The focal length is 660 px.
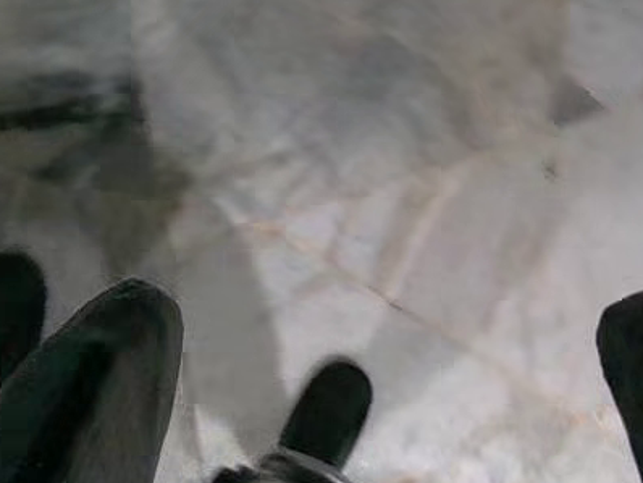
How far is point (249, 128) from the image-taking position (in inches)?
25.77

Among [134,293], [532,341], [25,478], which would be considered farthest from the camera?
[532,341]

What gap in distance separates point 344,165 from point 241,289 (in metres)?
0.159

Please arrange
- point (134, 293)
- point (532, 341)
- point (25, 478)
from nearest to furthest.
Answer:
1. point (25, 478)
2. point (134, 293)
3. point (532, 341)

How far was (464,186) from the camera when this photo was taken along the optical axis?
645 millimetres

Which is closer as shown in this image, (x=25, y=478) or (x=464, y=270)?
(x=25, y=478)

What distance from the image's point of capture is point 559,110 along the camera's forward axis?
64.7 centimetres

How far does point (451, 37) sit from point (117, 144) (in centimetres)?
34.7

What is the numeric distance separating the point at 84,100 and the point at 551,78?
0.463 m

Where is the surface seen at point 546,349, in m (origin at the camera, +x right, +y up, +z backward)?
(0.221, -0.106, -0.631)

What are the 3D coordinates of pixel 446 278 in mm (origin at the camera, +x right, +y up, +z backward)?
(123, -37, -639)

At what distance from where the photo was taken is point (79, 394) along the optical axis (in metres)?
0.068

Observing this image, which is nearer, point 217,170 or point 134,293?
point 134,293

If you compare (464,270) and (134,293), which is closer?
(134,293)

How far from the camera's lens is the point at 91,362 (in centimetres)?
7.3

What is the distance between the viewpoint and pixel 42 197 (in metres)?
0.653

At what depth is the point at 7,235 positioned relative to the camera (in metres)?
0.651

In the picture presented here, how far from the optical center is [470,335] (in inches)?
24.98

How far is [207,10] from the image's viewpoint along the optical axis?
0.662 m

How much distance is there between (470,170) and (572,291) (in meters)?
0.155

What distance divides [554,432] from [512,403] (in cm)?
5.0

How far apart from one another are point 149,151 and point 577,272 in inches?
17.25

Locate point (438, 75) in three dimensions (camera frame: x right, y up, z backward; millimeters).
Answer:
(116, 164, -652)
